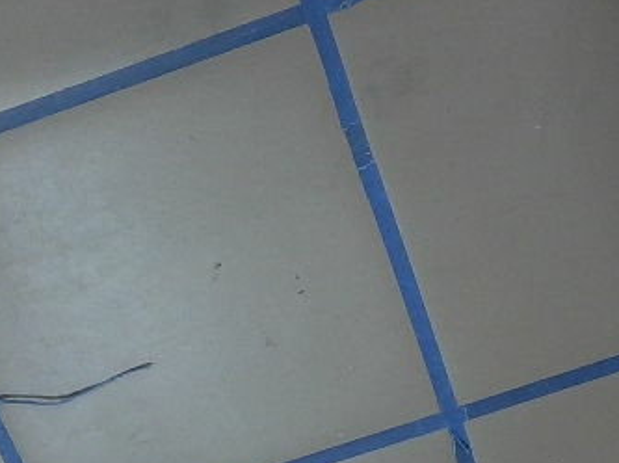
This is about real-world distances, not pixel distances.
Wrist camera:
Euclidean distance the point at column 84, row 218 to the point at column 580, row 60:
274 mm.
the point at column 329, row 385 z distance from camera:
490 mm.
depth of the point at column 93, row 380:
491 mm.
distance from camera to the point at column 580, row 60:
436 mm.
